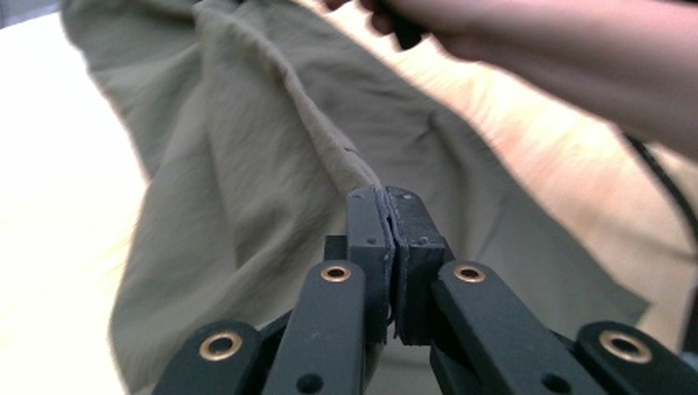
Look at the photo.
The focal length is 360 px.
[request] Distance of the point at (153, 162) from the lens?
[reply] 0.276 metres
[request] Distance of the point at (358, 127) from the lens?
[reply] 0.327 metres
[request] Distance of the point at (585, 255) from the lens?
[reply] 0.286 metres
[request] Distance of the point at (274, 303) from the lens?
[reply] 0.219 metres
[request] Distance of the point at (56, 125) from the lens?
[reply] 0.284 metres
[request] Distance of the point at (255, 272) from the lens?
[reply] 0.222 metres
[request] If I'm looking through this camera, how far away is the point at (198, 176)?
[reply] 0.264 metres
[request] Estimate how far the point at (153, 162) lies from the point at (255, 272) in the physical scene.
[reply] 0.131 metres
